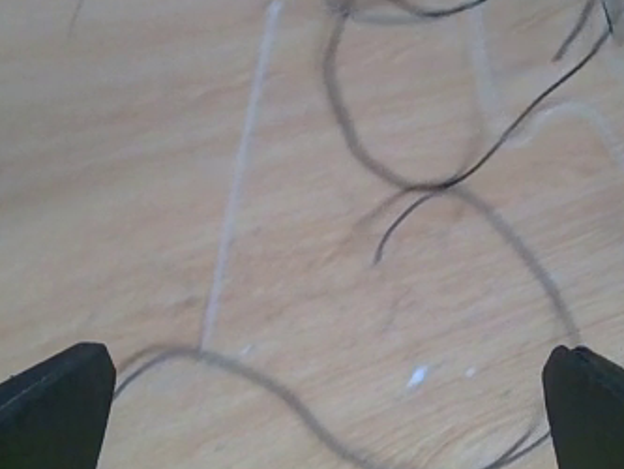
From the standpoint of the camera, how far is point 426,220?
47.7 cm

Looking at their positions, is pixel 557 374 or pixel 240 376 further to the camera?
pixel 240 376

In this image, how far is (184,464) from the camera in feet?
1.260

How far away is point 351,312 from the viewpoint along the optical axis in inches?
17.34

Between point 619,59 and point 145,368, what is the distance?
0.430m

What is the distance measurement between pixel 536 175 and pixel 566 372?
1.325 feet

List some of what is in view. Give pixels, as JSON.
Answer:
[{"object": "zip tie", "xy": [240, 167]}]

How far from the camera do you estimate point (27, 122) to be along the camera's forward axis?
0.428m

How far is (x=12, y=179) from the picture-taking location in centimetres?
41.4

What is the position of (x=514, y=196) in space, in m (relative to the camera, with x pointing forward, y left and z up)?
(0.503, -0.138, 0.026)

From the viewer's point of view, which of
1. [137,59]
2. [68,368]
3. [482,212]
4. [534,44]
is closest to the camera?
[68,368]

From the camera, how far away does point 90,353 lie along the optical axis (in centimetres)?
13.8

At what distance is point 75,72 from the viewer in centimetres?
44.7

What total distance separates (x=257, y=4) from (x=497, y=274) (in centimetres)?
23.9

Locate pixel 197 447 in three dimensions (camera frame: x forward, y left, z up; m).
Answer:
(0.389, 0.062, -0.114)

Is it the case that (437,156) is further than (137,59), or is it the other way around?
(437,156)

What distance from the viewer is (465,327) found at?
0.458 meters

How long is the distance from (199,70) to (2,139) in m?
0.126
